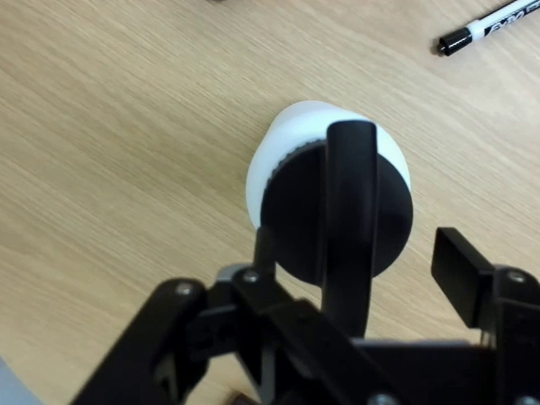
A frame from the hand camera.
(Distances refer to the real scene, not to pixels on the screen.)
The straight-line distance between the spot at pixel x=179, y=258 and the spot at pixel x=161, y=182 is 8.7cm.
The camera is separated from the spot at pixel x=179, y=258 by 45.8cm.
From the viewpoint of this photo, the spot at pixel x=451, y=60 is 38.8cm away.
Relative to the camera, the spot at pixel x=65, y=28 sits at a depth of 39.5cm.
The camera is separated from the spot at pixel x=161, y=182 by 43.3cm.
